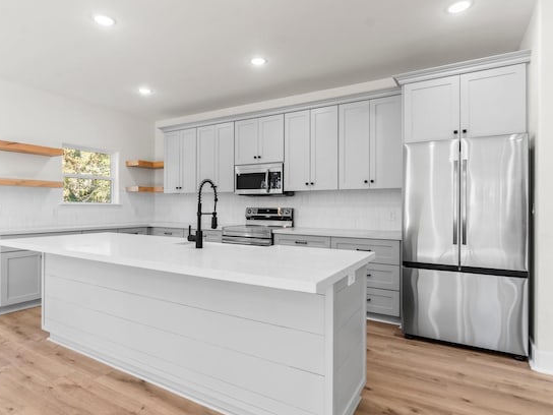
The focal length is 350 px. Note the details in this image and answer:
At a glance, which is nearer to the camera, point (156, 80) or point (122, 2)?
point (122, 2)

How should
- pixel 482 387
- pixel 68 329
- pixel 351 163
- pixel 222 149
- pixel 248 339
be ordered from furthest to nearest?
pixel 222 149 > pixel 351 163 > pixel 68 329 > pixel 482 387 > pixel 248 339

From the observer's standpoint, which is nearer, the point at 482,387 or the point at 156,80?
the point at 482,387

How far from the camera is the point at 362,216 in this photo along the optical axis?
170 inches

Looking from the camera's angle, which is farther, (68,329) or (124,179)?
(124,179)

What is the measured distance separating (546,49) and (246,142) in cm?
317

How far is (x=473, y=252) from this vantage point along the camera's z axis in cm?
295

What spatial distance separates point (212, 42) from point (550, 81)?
2672mm

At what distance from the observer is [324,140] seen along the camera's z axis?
4.20 metres

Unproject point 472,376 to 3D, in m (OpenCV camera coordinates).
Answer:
(1.36, 1.18, 2.52)

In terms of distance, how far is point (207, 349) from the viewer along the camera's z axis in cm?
205

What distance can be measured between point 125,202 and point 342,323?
15.5ft

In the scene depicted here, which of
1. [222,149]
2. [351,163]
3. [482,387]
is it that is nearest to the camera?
[482,387]

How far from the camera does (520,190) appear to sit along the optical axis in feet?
9.14

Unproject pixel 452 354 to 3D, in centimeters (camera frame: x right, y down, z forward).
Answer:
(142, 118, 291)

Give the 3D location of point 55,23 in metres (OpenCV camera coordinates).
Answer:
(-1.82, -1.51, 2.83)

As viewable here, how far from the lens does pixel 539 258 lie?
8.69 feet

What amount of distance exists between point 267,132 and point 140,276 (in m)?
2.78

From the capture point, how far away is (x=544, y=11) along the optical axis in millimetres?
2628

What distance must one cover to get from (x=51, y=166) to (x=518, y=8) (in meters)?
5.22

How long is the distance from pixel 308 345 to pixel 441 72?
265 cm

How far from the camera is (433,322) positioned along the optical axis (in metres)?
3.11

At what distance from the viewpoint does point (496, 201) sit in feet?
9.42
